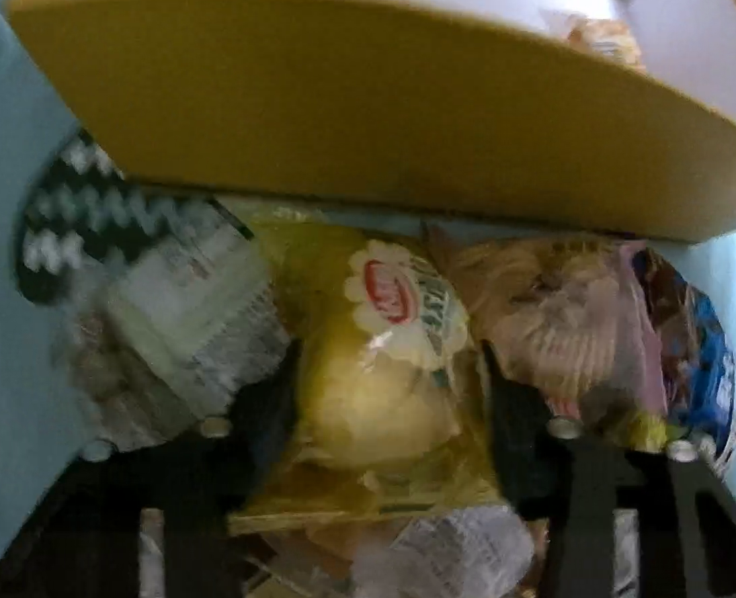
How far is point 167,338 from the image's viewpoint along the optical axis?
15.2 cm

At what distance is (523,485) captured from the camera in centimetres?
7.0

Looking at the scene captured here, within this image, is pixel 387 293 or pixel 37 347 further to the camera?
pixel 37 347

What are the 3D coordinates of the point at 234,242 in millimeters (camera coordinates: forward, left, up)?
(160, 54, 22)

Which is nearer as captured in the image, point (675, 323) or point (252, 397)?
point (252, 397)

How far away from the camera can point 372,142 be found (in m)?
0.119

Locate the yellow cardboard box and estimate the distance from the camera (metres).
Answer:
(388, 120), 0.106 metres

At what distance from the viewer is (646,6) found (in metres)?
0.209

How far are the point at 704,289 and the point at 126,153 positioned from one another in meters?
0.331

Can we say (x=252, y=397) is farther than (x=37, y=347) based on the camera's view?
No

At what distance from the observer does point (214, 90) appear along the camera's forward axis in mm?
93

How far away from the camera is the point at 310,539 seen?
117 mm

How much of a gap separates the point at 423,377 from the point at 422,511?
0.036 meters

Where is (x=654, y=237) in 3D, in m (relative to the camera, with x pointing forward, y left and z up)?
(0.200, -0.169, 0.031)

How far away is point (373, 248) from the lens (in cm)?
12.0

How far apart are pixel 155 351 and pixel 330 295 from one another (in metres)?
0.092

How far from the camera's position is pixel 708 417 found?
0.156 meters

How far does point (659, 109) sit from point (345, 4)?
0.086 meters

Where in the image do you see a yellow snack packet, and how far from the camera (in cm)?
[381, 355], 9.9 cm
